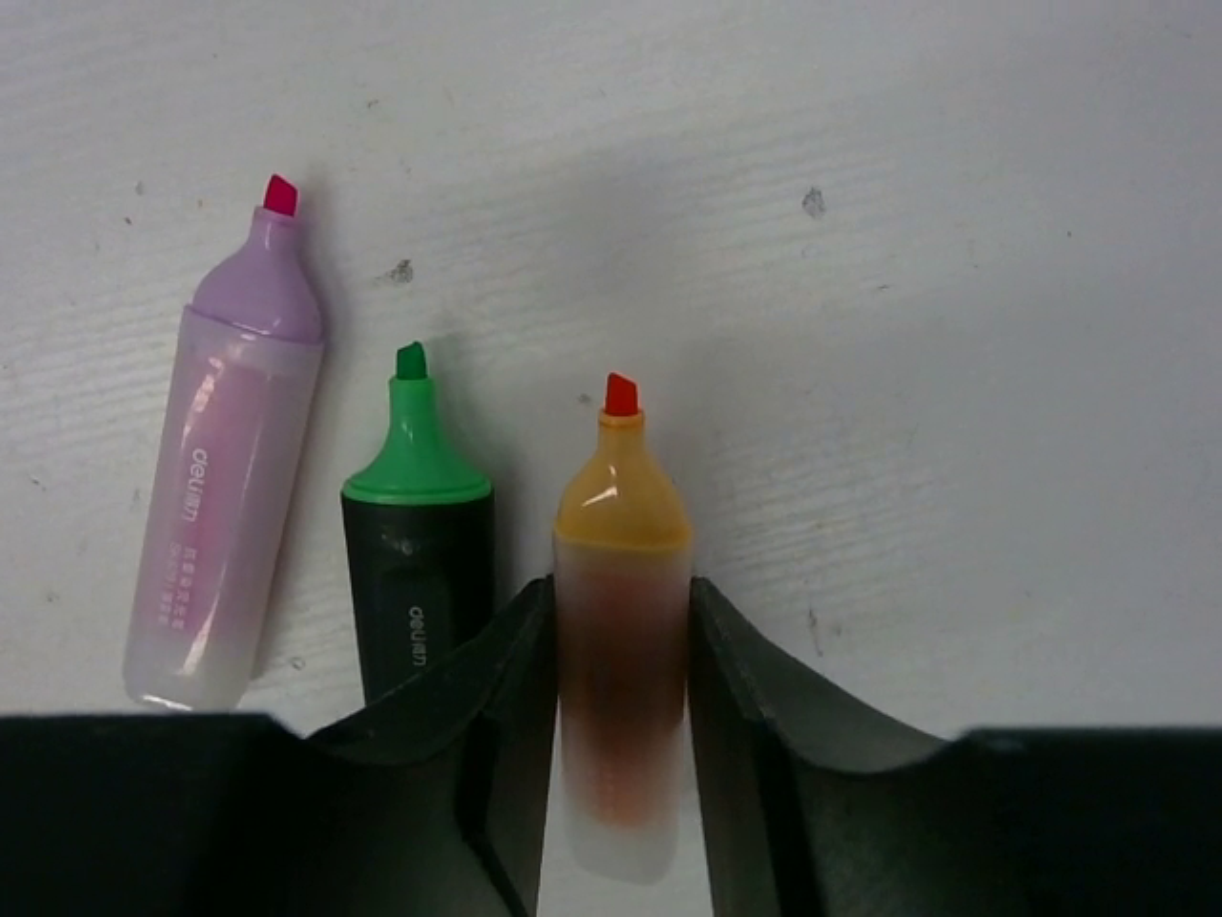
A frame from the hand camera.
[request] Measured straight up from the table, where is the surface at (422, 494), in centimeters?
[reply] 1.5 centimeters.
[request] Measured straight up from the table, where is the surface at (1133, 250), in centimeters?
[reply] 0.0 centimeters.
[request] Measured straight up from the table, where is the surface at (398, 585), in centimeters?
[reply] 1.5 centimeters.
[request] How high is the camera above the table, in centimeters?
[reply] 14.3 centimeters.
